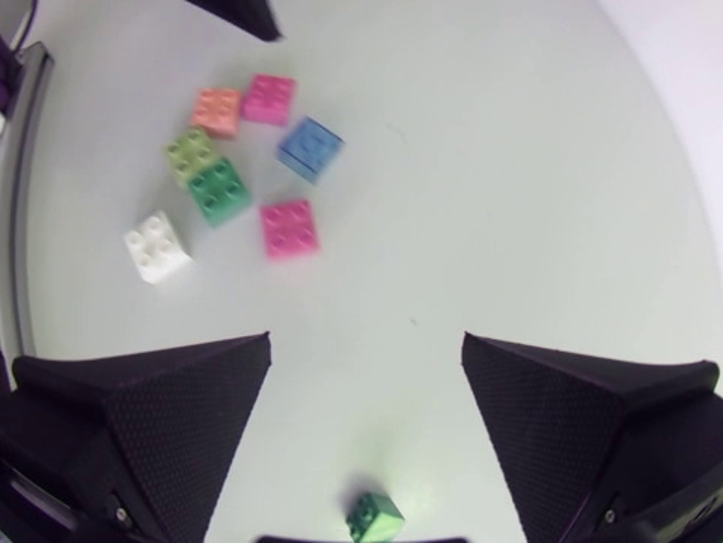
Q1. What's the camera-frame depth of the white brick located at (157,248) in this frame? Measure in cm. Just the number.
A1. 18.5

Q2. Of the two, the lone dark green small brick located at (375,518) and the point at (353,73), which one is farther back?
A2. point at (353,73)

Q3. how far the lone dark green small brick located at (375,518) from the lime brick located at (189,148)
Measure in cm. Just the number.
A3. 25.6

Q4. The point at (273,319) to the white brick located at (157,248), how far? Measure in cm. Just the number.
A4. 8.6

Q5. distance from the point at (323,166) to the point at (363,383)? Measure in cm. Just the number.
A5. 14.0

